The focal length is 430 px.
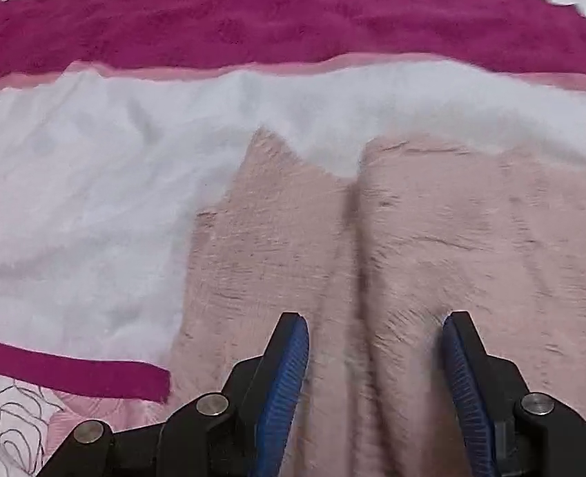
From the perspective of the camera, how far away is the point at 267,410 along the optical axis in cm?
8.2

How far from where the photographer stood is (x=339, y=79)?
233 millimetres

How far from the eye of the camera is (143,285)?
17.0 centimetres

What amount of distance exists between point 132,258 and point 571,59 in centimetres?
32.8

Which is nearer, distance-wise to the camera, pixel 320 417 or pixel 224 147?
pixel 320 417

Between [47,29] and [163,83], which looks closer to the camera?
[163,83]

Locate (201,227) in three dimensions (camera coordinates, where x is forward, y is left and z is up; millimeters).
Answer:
(177, 39, 4)

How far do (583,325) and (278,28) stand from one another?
275 millimetres

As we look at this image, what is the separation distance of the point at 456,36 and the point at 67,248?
286 millimetres

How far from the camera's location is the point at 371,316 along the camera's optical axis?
12.6cm

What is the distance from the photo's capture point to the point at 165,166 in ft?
0.671

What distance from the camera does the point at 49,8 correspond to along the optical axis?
13.06 inches

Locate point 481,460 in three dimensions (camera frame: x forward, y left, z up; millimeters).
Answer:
(67, -34, -43)

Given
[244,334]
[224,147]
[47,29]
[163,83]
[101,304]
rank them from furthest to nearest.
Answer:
1. [47,29]
2. [163,83]
3. [224,147]
4. [101,304]
5. [244,334]

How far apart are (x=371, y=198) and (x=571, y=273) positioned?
8.1 cm

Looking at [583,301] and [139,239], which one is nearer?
[583,301]

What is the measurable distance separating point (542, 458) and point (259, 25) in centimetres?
31.4

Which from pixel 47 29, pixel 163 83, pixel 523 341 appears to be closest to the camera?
pixel 523 341

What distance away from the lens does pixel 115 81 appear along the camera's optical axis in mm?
248

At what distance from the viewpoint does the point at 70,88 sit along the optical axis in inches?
9.55

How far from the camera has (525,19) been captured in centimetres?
29.7

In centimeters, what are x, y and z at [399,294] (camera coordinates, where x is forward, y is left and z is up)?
(12.4, -3.2, -1.7)

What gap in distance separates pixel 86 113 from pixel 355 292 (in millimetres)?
198
